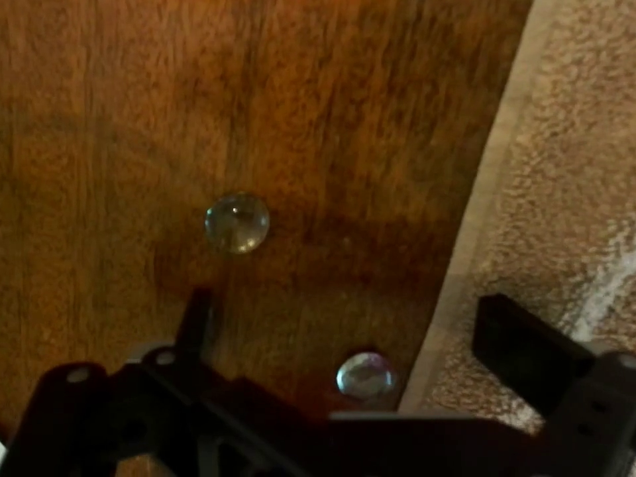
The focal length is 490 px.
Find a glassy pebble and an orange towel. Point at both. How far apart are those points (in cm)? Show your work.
Glassy pebble: pixel (366, 375), depth ≈ 16.4 cm
Orange towel: pixel (593, 132), depth ≈ 13.6 cm
Gap across the image ≈ 9.5 cm
Depth gap = 16.4 − 13.6 = 2.8 cm
Total distance = √(gap across the image² + depth gap²) = √(9.5² + 2.8²) = 9.9 cm
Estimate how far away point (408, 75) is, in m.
0.14
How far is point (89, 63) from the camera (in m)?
0.14
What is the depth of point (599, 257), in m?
0.15
